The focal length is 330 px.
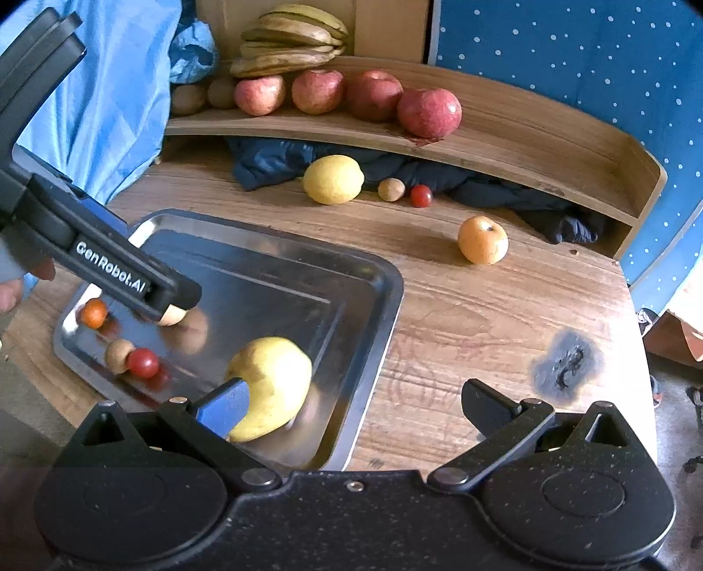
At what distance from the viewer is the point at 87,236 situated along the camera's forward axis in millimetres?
105

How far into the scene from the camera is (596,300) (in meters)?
0.28

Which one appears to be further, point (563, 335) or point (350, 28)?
point (350, 28)

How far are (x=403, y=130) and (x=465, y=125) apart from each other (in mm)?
92

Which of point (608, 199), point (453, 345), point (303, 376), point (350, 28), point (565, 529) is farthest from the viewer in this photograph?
point (350, 28)

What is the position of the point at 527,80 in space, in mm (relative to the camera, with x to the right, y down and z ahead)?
(214, -278, 298)

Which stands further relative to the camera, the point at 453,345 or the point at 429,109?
the point at 429,109

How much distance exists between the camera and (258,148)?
1.174ft

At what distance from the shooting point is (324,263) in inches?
11.50

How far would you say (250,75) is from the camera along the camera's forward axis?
320 millimetres

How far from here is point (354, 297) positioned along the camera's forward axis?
0.28 metres

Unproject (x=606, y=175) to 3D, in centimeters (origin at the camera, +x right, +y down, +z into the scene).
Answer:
(33.1, -16.8, 31.5)

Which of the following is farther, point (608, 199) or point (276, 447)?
point (608, 199)

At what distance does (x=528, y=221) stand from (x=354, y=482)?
380 millimetres

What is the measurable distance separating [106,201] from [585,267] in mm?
640

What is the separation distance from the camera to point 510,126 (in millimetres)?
343

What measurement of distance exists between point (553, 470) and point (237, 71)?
456 mm

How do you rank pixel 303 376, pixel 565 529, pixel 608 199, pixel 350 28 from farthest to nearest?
pixel 350 28, pixel 608 199, pixel 303 376, pixel 565 529

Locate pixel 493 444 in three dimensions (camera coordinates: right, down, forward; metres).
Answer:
(0.032, 0.033, 0.067)

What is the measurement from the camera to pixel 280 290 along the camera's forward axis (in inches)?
10.95

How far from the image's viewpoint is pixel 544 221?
33.1cm

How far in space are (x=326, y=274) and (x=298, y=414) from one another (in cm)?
12.8

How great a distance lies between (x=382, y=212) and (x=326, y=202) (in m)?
0.06
